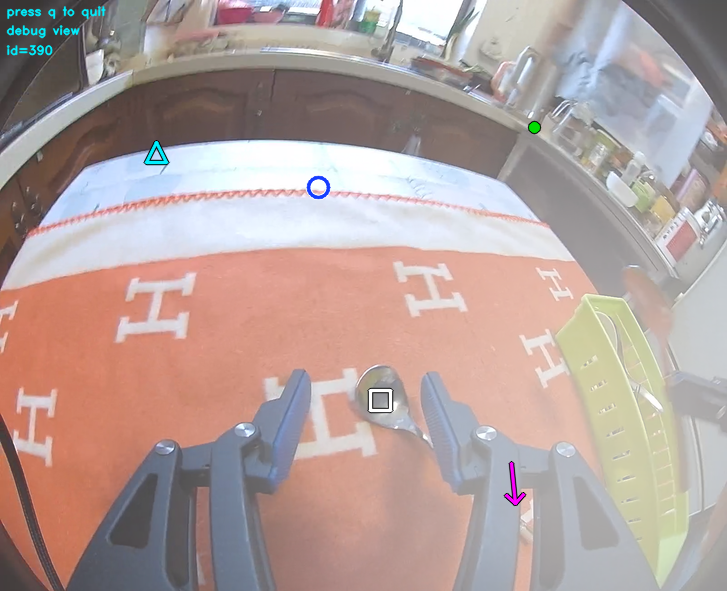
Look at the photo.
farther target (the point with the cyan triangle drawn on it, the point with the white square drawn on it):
The point with the cyan triangle drawn on it.
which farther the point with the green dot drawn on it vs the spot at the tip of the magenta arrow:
The point with the green dot drawn on it.
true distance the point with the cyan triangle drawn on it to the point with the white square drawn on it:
14.3in.
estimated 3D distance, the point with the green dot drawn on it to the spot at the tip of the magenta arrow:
43.7in.
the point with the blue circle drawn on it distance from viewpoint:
9.3in.
